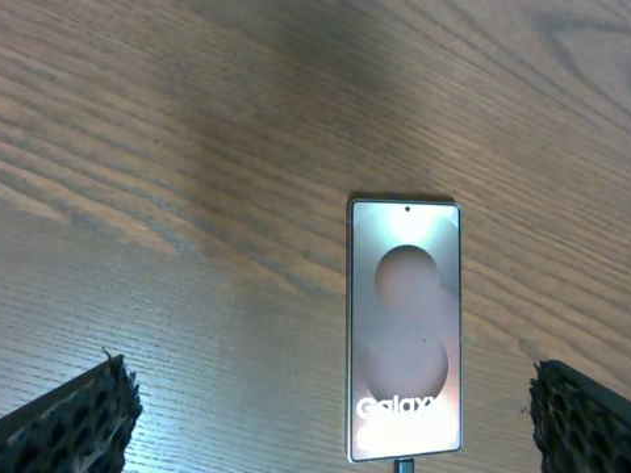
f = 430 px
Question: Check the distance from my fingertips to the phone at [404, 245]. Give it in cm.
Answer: 18.7cm

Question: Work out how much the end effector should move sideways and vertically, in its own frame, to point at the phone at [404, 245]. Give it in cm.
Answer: right: 5.2cm, down: 5.2cm

